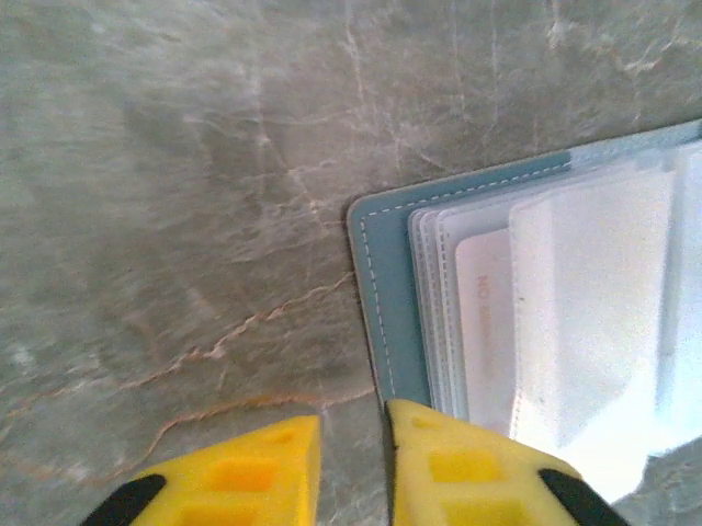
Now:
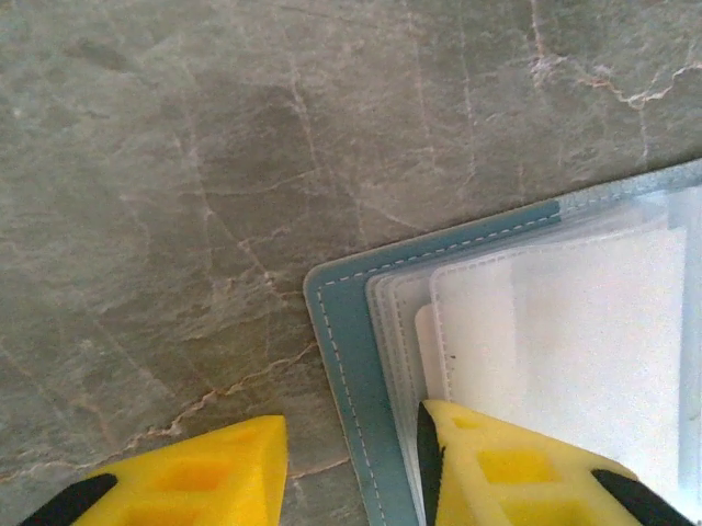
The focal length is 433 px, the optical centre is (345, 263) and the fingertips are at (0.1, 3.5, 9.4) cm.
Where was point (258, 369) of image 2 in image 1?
[298, 295]
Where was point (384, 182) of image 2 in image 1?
[420, 124]
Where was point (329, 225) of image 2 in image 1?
[371, 160]
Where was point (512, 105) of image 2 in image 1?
[531, 63]
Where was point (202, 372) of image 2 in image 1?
[247, 295]
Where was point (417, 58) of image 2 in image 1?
[454, 12]
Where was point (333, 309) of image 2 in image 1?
[374, 239]
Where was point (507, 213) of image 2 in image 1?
[525, 160]
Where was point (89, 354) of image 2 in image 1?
[143, 271]
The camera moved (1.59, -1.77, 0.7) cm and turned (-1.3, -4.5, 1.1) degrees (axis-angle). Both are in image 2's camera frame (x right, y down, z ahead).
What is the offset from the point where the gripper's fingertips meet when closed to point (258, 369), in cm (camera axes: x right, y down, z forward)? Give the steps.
In image 1: (298, 295)
Lens distortion: small
Corrected for the turn = (298, 295) rotated by (1.3, 4.5, -1.1) degrees = (333, 286)
Parallax in y = 286 - 369 = -83 px
Pixels from centre = 286 - 263 = 23 px
Depth = (focal length * move down - pixels from centre * move ahead) / parallax = (433 * (-1.77) - 23 * 0.7) / (-83) = (-766.41 - 16.1) / (-83) = -782.51 / (-83) = 9.4 cm
Right of the camera = (x - centre x) * depth / focal length = (258 - 345) * 9.4 / 433 = -1.9 cm
Down from the camera = (y - centre y) * depth / focal length = (369 - 263) * 9.4 / 433 = 2.3 cm
Offset = (right, down, depth) - fingertips = (-1.9, 2.3, 9.4) - (0.1, 3.5, 9.4) = (-2.0, -1.2, 0.0) cm
If I closed now, would that point be between the fingertips? maybe
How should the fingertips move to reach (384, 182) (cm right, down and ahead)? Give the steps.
In image 1: (420, 124)
Lens distortion: small
Corrected for the turn = (420, 124) rotated by (1.3, 4.5, -1.1) degrees = (453, 109)
Parallax in y = 109 - 182 = -73 px
Pixels from centre = 109 - 263 = -154 px
Depth = (focal length * move down - pixels from centre * move ahead) / parallax = (433 * (-1.77) - (-154) * 0.7) / (-73) = (-766.41 - (-107.8)) / (-73) = -658.61 / (-73) = 9.0 cm
Right of the camera = (x - centre x) * depth / focal length = (384 - 345) * 9.0 / 433 = 0.8 cm
Down from the camera = (y - centre y) * depth / focal length = (182 - 263) * 9.0 / 433 = -1.7 cm
Offset = (right, down, depth) - fingertips = (0.8, -1.7, 9.0) - (0.1, 3.5, 9.4) = (0.7, -5.2, -0.4) cm
If I closed now, would that point be between the fingertips? no
